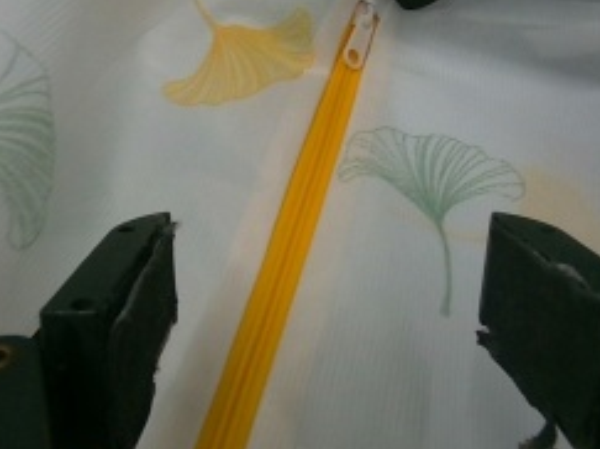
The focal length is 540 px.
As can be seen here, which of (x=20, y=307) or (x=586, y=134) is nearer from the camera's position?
(x=20, y=307)

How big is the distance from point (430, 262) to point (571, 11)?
4.73 inches

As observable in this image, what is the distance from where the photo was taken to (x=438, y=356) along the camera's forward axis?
0.137 meters

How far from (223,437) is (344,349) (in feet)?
0.118

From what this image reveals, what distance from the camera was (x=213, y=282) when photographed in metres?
0.140

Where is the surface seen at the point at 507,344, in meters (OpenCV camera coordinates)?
(0.034, 0.020, 0.090)

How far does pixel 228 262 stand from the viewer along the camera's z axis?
0.144 metres

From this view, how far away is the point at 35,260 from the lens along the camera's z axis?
132mm

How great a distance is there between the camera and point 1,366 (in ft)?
0.213

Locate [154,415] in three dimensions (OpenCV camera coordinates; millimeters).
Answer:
(-33, 43, 121)

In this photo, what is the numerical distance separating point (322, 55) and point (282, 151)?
45 mm

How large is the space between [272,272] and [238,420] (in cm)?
3.9

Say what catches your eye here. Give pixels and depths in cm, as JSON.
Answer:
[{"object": "orange zipper", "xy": [290, 250], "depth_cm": 14.9}]

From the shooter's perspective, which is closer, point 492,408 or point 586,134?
point 492,408

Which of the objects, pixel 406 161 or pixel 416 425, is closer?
pixel 416 425

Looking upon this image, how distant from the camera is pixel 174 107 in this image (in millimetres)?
170

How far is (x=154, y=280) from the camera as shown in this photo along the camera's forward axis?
0.086m

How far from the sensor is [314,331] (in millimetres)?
137
